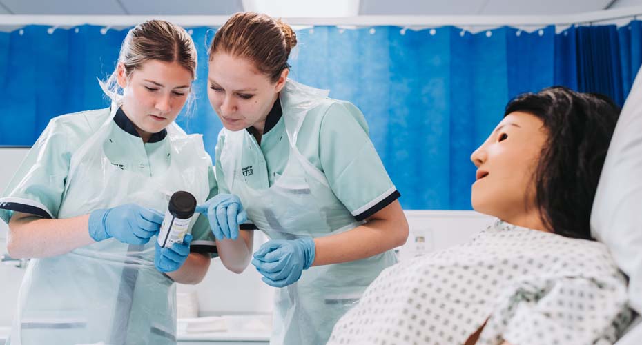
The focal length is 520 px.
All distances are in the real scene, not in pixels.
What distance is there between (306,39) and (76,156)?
1477 mm

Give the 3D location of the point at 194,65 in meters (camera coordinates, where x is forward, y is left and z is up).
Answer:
(1.42, 0.34, 0.29)

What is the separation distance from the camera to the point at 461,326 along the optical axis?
29.1 inches

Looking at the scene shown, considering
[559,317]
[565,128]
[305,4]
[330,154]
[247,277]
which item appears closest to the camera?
[559,317]

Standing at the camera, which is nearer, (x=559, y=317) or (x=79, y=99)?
(x=559, y=317)

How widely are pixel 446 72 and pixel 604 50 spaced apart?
0.76 meters

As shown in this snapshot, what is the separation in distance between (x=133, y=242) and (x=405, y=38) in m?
1.74

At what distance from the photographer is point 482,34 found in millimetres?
2531

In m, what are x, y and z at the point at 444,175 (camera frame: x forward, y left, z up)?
(2.45, -0.58, -0.01)

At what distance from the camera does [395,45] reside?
8.27 feet

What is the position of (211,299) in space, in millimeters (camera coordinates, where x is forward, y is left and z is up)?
(2385, 497, -579)

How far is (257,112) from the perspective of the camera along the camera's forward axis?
1295mm

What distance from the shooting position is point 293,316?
4.39 feet

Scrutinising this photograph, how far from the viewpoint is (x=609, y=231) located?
29.5 inches

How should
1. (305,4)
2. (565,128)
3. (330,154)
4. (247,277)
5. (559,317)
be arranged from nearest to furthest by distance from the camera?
(559,317)
(565,128)
(330,154)
(247,277)
(305,4)

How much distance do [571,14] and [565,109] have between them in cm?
188

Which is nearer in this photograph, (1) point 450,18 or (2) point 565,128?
(2) point 565,128

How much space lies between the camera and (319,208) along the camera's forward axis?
1305 mm

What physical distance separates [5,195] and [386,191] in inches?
35.4

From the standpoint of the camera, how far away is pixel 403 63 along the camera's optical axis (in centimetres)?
251

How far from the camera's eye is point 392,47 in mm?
2518

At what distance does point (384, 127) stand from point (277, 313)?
1291 mm

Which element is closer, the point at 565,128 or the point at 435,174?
the point at 565,128
